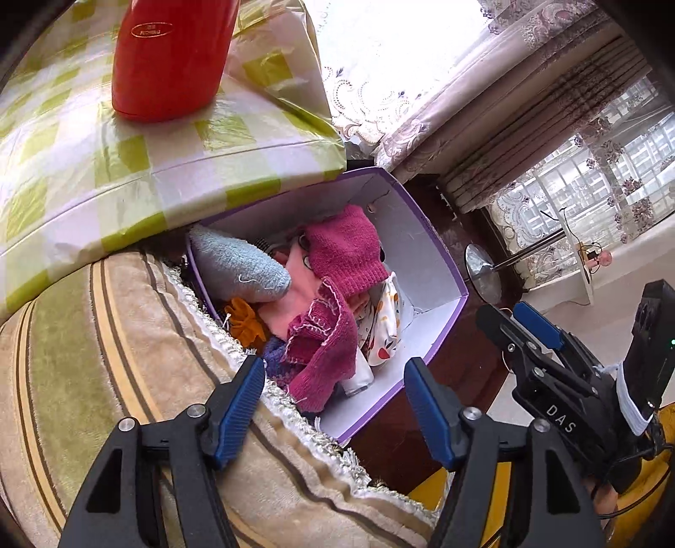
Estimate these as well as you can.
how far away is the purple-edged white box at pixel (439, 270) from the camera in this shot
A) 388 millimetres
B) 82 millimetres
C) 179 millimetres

A

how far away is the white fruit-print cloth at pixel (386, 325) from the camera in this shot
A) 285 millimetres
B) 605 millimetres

A

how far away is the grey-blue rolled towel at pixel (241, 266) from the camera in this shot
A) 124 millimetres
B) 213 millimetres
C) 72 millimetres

B

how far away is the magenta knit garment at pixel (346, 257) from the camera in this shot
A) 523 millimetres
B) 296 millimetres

B

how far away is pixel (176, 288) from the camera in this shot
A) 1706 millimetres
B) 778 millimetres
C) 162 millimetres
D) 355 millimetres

C

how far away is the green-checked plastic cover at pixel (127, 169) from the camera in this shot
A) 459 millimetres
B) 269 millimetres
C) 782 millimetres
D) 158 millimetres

D

